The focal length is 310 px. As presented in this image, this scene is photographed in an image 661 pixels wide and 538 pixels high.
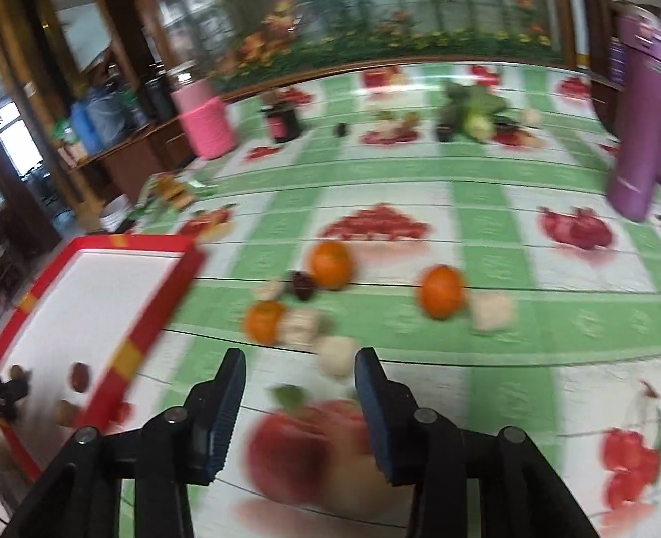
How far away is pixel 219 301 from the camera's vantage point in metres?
0.241

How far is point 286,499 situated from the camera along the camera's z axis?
126 millimetres

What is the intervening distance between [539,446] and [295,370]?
0.496 ft

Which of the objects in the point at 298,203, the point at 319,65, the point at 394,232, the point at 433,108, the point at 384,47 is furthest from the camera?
the point at 319,65

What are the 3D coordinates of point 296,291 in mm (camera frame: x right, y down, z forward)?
(-24, 16, 216)

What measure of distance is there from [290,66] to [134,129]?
2.915 ft

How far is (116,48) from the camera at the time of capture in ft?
3.189

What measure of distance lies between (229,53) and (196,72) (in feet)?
3.151

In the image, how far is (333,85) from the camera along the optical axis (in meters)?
0.523

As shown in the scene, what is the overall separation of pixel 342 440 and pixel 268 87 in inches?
51.46

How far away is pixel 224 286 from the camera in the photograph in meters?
0.253

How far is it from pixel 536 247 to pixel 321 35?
127.8 cm

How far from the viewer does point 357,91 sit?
1.684 feet

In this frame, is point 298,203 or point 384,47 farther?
point 384,47

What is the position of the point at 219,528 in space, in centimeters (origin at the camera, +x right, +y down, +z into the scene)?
(-5.5, 13.9, 11.5)

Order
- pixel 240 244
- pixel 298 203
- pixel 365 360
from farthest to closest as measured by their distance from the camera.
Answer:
pixel 298 203
pixel 240 244
pixel 365 360

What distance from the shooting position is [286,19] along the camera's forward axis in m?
0.944

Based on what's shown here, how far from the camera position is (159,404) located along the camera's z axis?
17.6cm

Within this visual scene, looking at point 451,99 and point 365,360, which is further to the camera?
point 451,99

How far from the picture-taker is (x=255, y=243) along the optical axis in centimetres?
28.4

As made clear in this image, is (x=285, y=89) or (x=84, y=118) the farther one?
(x=84, y=118)

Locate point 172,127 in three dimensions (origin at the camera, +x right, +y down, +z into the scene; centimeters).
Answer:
(-74.4, -69.4, 125.0)

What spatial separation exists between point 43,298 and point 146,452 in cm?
41.0
